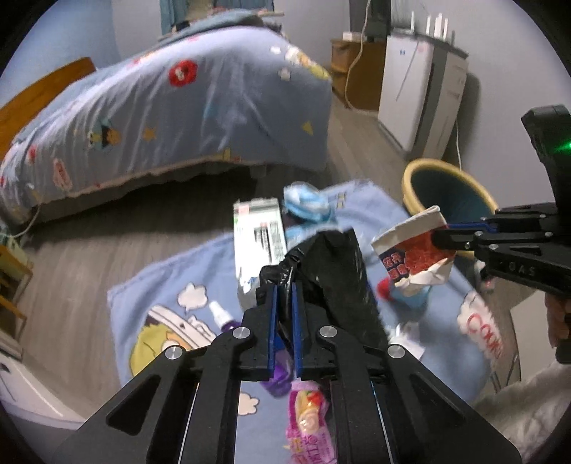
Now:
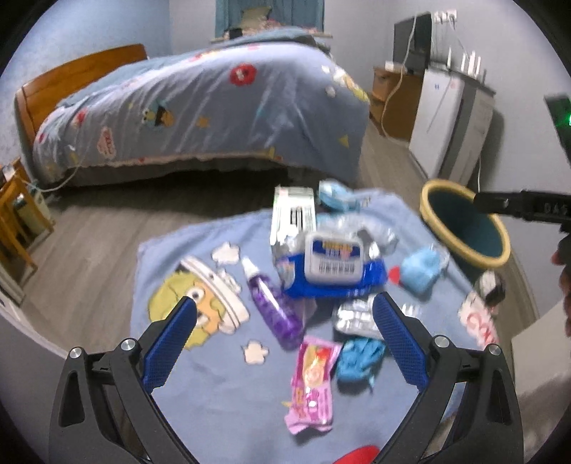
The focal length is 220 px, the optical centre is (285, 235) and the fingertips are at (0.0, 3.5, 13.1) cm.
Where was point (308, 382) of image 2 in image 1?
[305, 429]
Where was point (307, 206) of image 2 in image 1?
[273, 222]
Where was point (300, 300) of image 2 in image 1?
[281, 348]
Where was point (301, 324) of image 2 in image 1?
[286, 372]
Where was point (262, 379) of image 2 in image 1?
[259, 428]
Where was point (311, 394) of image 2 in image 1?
[309, 439]
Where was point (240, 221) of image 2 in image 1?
[201, 250]
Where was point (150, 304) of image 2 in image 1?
[131, 364]
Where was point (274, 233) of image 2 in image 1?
[238, 264]
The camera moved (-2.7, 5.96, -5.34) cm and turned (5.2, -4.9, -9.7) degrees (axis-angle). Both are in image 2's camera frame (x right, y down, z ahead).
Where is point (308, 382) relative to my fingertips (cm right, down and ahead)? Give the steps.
Match in image 1: (305, 429)
Lens distortion: too large to triangulate
Estimated depth ~ 19.3 cm
Right of the camera ~ 2.4 cm
Down from the camera ~ 15.4 cm
Offset = (right, down, depth) - fingertips = (2.4, 15.4, 19.3) - (0.0, 3.5, 13.1) = (2.4, 11.9, 6.2) cm
Would the fingertips close on that exact spot? no
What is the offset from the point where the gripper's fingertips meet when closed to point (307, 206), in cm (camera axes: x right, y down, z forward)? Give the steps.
Match in image 1: (273, 222)
Lens distortion: small
Corrected for the turn = (273, 222) rotated by (-5.2, 4.9, 9.7) degrees = (292, 242)
Shift in y = 242 - 206 = 36 px
Pixels from centre = 242 - 235 = 7 px
Depth = (focal length * move down - pixels from centre * move ahead) / shift = (220 * 5.96 - 7 * (-5.34)) / 36 = (1311.2 - (-37.38)) / 36 = 1348.58 / 36 = 37.5 cm
Right of the camera = (x - centre x) * depth / focal length = (307 - 285) * 37.5 / 220 = 3.8 cm
Down from the camera = (y - centre y) * depth / focal length = (206 - 235) * 37.5 / 220 = -4.9 cm
Offset = (right, down, depth) - fingertips = (3.8, -4.9, 37.5) - (0.0, 3.5, 13.1) = (3.8, -8.4, 24.4) cm
Would the fingertips close on that exact spot? no
